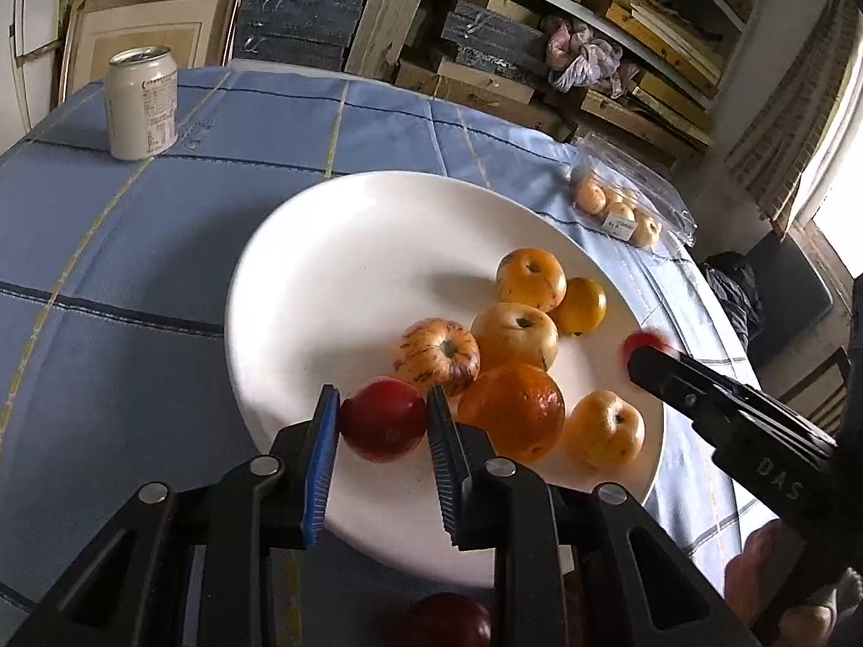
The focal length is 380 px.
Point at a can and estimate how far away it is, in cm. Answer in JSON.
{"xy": [143, 77], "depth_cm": 19.8}
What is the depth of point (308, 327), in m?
0.182
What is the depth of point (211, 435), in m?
0.146
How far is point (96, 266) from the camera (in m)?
0.179
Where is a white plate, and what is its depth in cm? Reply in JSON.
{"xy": [356, 258], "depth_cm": 22.1}
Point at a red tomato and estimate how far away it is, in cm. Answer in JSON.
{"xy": [383, 418], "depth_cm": 11.1}
